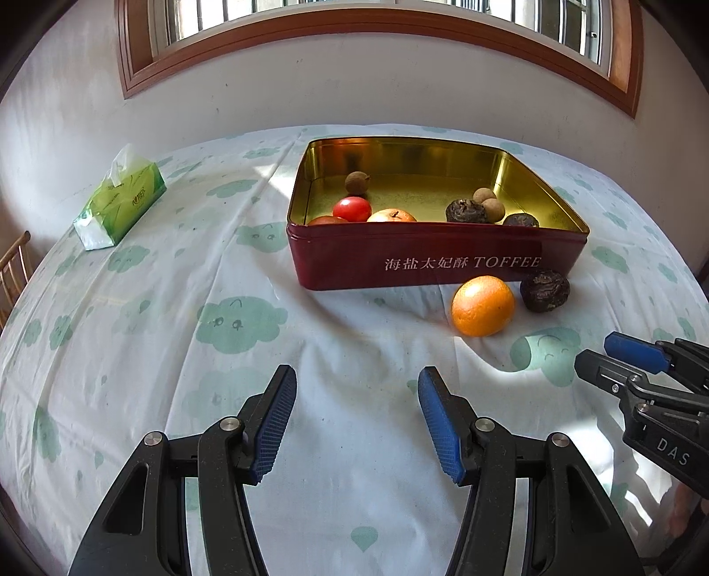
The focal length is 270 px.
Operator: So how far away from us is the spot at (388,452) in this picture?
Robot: roughly 4.6 inches
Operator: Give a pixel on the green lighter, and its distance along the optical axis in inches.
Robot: can't see any green lighter
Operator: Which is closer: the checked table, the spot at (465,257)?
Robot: not in frame
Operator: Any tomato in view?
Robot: yes
